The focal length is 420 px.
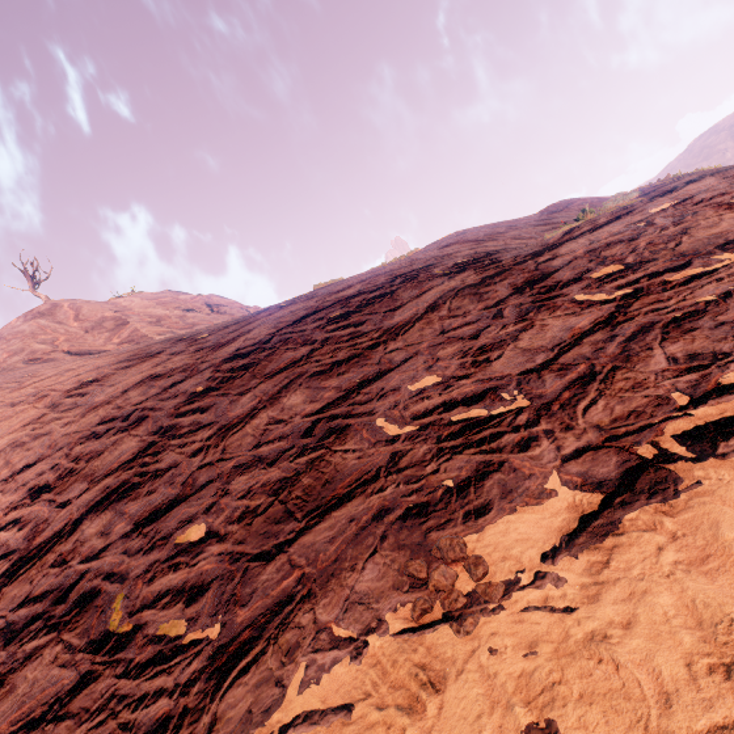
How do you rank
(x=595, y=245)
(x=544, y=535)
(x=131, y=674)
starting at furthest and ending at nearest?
(x=595, y=245), (x=131, y=674), (x=544, y=535)

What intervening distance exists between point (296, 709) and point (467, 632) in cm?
94

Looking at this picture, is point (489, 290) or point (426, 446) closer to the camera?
point (426, 446)

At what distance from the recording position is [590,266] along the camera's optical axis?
5944 millimetres

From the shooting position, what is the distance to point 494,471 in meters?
3.09

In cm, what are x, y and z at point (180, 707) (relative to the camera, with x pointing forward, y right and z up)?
(262, -115, -210)

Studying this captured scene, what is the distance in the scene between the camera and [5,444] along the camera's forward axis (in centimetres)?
931

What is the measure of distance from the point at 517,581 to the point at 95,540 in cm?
527

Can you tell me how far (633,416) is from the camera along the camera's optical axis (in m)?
2.86

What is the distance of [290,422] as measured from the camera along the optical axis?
5659 millimetres

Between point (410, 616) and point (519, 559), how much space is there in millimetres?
674

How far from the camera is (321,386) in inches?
244

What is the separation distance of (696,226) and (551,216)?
9480 millimetres

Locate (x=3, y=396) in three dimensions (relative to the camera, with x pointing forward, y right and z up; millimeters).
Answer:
(12164, -10264, -836)

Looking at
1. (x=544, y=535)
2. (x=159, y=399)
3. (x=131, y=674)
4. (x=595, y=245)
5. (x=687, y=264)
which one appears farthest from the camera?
(x=159, y=399)

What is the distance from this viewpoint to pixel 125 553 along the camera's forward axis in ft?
15.5

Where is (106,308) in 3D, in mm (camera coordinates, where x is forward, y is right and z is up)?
(26433, -16048, 3604)

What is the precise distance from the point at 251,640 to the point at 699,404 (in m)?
3.31

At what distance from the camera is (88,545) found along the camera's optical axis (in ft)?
17.1

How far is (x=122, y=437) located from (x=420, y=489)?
6.41 metres

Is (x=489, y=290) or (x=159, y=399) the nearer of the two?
(x=489, y=290)

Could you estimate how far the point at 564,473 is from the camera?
2.71 meters

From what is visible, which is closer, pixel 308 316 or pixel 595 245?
pixel 595 245
